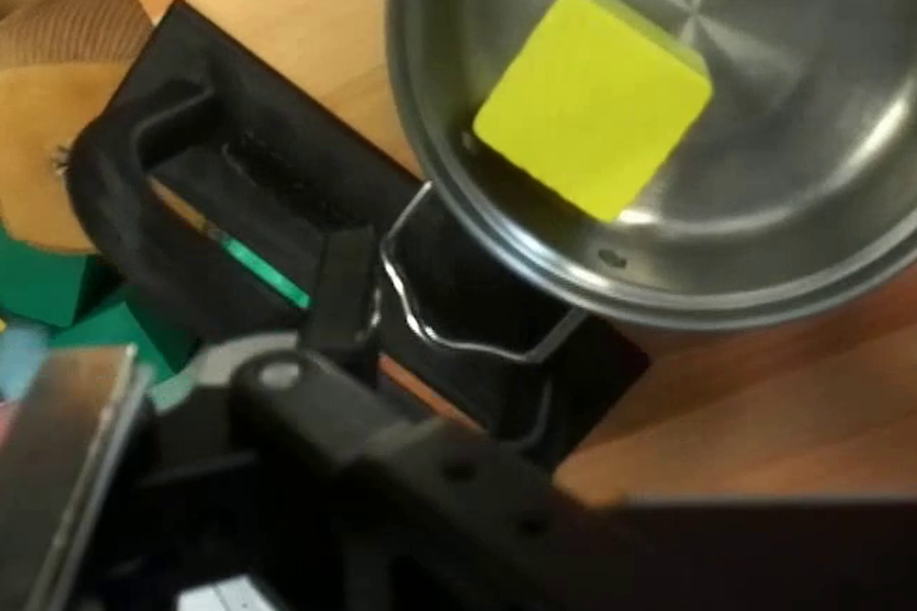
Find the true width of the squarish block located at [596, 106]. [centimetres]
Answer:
3.4 centimetres
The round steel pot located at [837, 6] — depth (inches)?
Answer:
7.9 inches
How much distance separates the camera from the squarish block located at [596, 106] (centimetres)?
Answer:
19.0 centimetres
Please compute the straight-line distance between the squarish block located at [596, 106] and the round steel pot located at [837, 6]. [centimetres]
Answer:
5.4 centimetres
